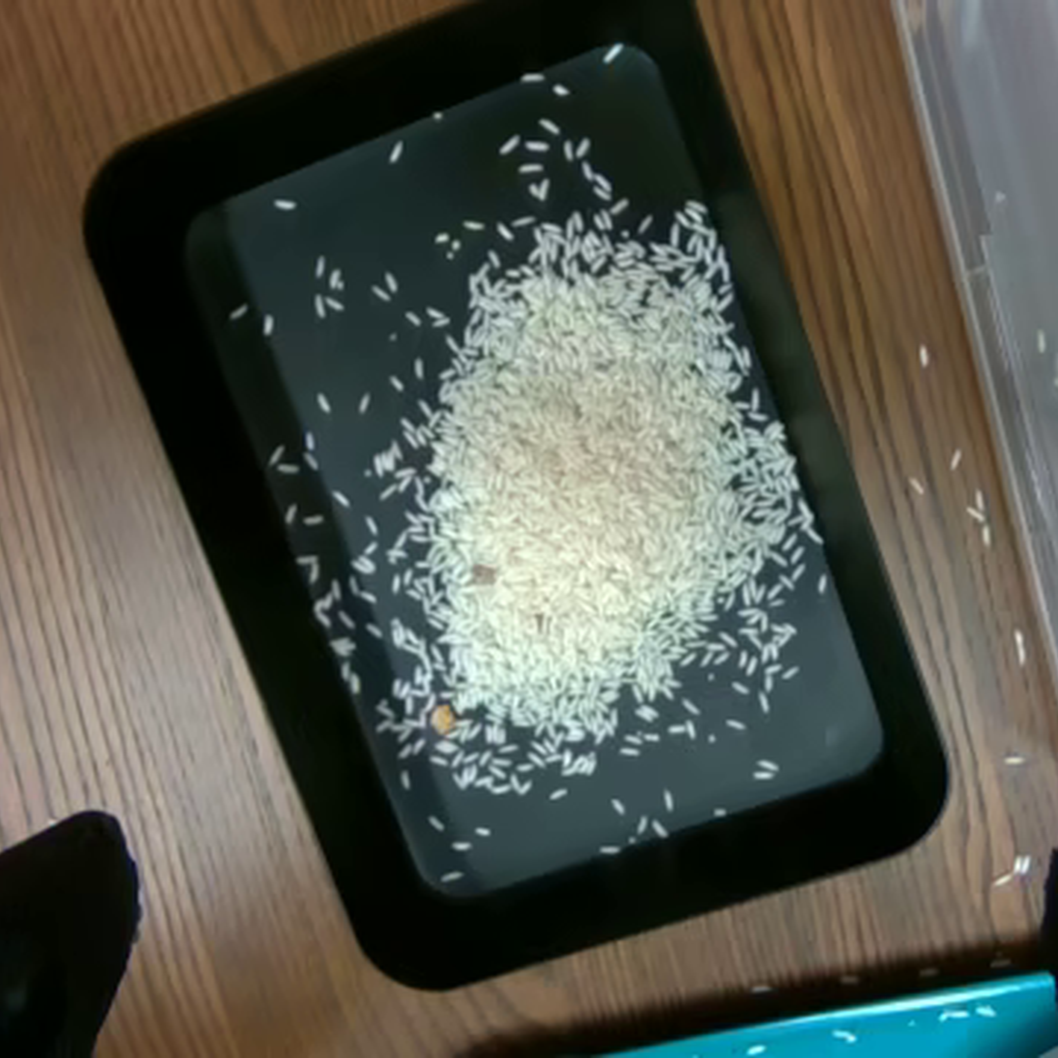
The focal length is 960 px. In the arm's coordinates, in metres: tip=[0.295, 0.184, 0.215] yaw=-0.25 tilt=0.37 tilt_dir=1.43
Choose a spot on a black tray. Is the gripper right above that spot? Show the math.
Black tray: pixel (462, 912)
Where the gripper would land: (617, 579)
Offset right in the image ≈ -0.052 m
Offset up in the image ≈ -0.117 m
Image right, in the arm's axes = (cos(yaw), sin(yaw)) = (cos(-0.25), sin(-0.25)) = (0.969, -0.247)
Image up, in the arm's axes = (-sin(yaw), cos(yaw)) = (0.247, 0.969)
Move = offset right × image right + offset up × image up = -0.052 × (0.969, -0.247) + (-0.117) × (0.247, 0.969) = (-0.079, -0.101) m
Target = tip + move = (0.295, 0.184) + (-0.079, -0.101) = (0.216, 0.083) m
Length of the move = √((-0.079)² + (-0.101)²) = 0.128 m
Lined up (within 0.02 m)? 0.128 ≥ 0.02, so no
